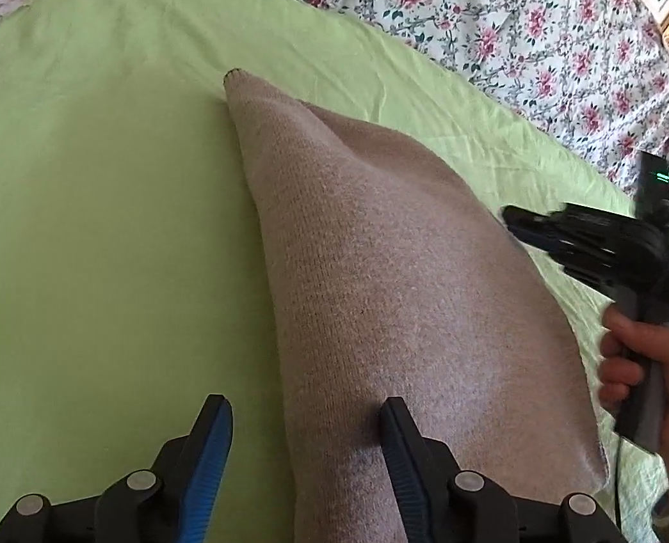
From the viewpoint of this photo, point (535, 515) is 68 mm away.
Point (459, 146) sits 460 mm from the camera.
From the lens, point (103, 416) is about 118 mm away.
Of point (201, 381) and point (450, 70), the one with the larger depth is point (450, 70).
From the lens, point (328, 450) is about 117 mm away.
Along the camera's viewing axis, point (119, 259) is 163 mm out.
